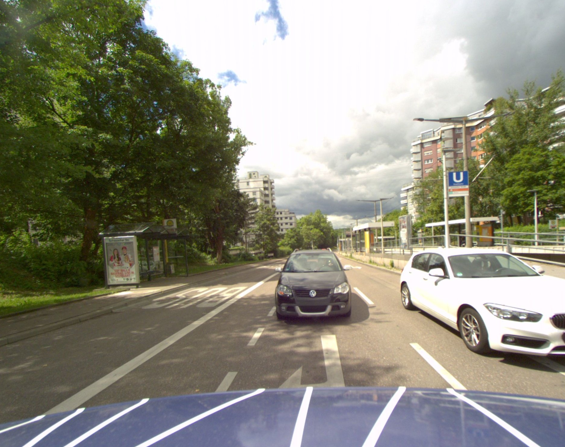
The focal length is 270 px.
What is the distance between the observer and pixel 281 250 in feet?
176

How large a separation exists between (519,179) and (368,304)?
44.2 meters

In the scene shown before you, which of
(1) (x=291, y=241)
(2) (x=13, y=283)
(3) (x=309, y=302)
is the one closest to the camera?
(3) (x=309, y=302)

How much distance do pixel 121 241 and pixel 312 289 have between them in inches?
387

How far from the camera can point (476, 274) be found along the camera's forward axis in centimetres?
503

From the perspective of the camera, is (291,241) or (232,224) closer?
(232,224)

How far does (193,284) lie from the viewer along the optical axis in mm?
13332

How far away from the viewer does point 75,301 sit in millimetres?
9859

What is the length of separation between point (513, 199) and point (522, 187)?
18.5 feet

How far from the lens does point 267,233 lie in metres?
53.0

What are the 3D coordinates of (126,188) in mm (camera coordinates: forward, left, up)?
(16394, 8475, 1840)

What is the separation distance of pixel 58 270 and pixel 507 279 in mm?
18084

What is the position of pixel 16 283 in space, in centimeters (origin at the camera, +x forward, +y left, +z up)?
(1289, 1132, -268)

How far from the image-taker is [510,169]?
3927 centimetres

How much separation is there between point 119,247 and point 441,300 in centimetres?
1223

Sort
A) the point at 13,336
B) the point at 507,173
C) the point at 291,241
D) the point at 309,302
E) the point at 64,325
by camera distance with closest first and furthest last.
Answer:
the point at 309,302 → the point at 13,336 → the point at 64,325 → the point at 507,173 → the point at 291,241

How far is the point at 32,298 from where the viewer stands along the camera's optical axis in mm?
11819

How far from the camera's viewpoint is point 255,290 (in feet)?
37.0

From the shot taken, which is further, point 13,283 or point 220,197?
point 220,197

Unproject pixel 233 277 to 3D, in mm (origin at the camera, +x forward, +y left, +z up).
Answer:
(17304, 2957, -3449)

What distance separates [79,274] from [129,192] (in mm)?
7329

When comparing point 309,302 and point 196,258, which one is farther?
point 196,258

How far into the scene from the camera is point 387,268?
16864 mm
